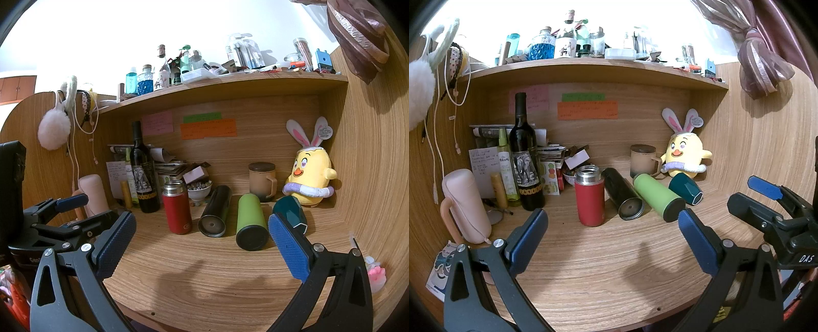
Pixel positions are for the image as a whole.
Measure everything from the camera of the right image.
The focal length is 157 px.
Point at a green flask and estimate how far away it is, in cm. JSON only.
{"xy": [658, 197], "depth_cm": 35.1}
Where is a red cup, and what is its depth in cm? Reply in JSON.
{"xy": [590, 195], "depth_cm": 29.9}
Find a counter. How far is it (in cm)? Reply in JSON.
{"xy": [603, 265], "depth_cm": 22.9}
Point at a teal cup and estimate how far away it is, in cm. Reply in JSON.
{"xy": [686, 189], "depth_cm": 39.5}
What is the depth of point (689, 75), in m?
0.327
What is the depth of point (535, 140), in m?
0.343
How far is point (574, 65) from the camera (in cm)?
27.1
